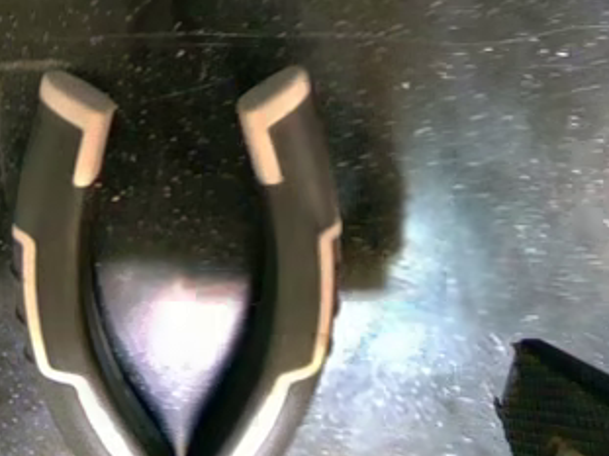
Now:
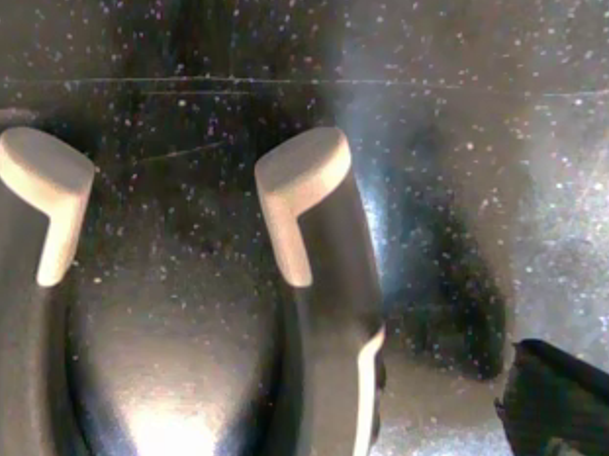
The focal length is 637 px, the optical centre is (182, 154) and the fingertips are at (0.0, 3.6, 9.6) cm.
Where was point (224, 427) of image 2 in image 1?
[218, 320]
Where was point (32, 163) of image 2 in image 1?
[69, 92]
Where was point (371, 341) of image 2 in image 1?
[329, 229]
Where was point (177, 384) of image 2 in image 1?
[180, 284]
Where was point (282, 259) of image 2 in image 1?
[257, 162]
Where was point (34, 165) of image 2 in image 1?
[71, 93]
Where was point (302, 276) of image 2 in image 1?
[273, 176]
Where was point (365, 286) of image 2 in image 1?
[322, 185]
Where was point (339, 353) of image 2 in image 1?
[304, 236]
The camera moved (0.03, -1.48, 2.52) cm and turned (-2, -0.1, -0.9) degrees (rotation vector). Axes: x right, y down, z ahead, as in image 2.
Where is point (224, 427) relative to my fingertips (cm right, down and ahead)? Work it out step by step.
In image 1: (218, 320)
Lens distortion: small
Without the rotation = (218, 320) rotated by (2, 0.1, 0.9) degrees = (216, 297)
Parallax in y = 297 - 427 = -130 px
Pixels from centre = 297 - 154 = 143 px
Depth = (focal length * move down - pixels from centre * move ahead) / parallax = (637 * (-1.48) - 143 * 2.52) / (-130) = (-942.76 - 360.36) / (-130) = -1303.12 / (-130) = 10.0 cm
Right of the camera = (x - centre x) * depth / focal length = (224 - 182) * 10.0 / 637 = 0.7 cm
Down from the camera = (y - centre y) * depth / focal length = (427 - 154) * 10.0 / 637 = 4.3 cm
From the fingertips = (right, down, depth) - fingertips = (0.7, 4.3, 10.0) - (0.0, 3.6, 9.6) = (0.7, 0.7, 0.4) cm
Between the fingers? yes
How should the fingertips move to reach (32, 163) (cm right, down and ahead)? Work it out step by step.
In image 1: (69, 92)
Lens distortion: small
Without the rotation = (69, 92) rotated by (2, 0.1, 0.9) degrees = (71, 68)
Parallax in y = 68 - 163 = -95 px
Pixels from centre = 68 - 154 = -86 px
Depth = (focal length * move down - pixels from centre * move ahead) / parallax = (637 * (-1.48) - (-86) * 2.52) / (-95) = (-942.76 - (-216.72)) / (-95) = -726.04 / (-95) = 7.6 cm
Right of the camera = (x - centre x) * depth / focal length = (32 - 182) * 7.6 / 637 = -1.8 cm
Down from the camera = (y - centre y) * depth / focal length = (163 - 154) * 7.6 / 637 = 0.1 cm
From the fingertips = (right, down, depth) - fingertips = (-1.8, 0.1, 7.6) - (0.0, 3.6, 9.6) = (-1.8, -3.5, -2.0) cm
Between the fingers? no
